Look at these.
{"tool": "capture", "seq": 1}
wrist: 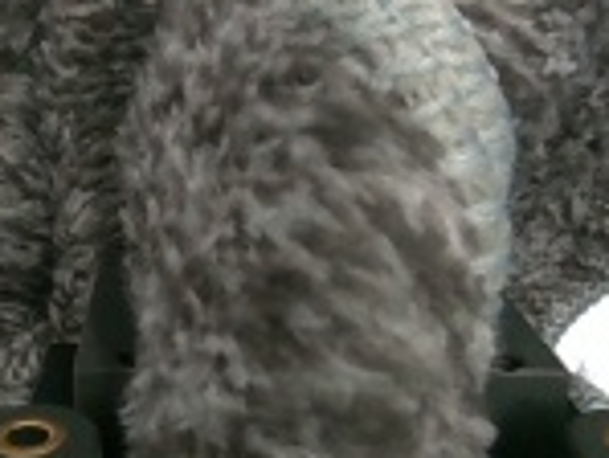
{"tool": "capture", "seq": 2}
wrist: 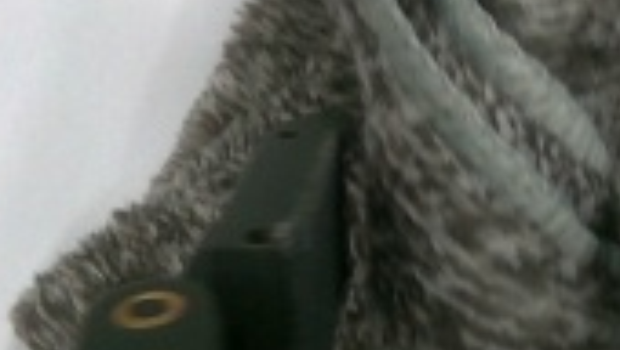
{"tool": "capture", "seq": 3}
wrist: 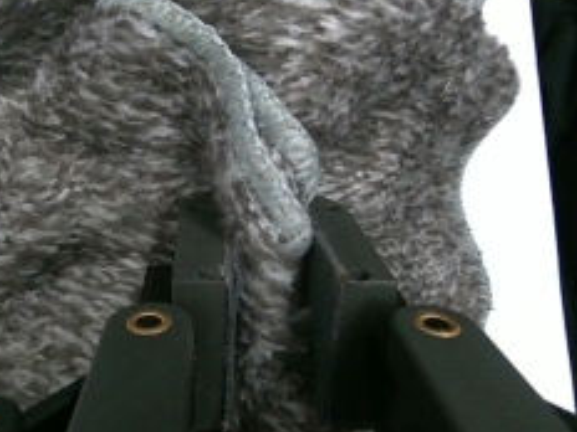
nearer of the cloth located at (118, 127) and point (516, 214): The cloth located at (118, 127).
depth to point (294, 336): 8.9 cm.
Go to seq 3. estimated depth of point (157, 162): 10.8 cm.
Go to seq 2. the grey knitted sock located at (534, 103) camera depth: 10.5 cm.
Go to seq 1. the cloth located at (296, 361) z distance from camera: 6.2 cm.
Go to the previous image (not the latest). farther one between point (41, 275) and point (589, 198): Point (41, 275).
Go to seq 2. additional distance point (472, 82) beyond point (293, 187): 2.0 cm.
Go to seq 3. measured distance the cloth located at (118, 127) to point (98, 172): 1.1 cm.
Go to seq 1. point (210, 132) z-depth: 7.3 cm.
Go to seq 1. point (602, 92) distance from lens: 9.5 cm.
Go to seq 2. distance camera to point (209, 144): 16.8 cm.
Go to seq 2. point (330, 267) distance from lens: 9.1 cm.
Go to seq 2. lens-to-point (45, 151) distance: 18.5 cm.
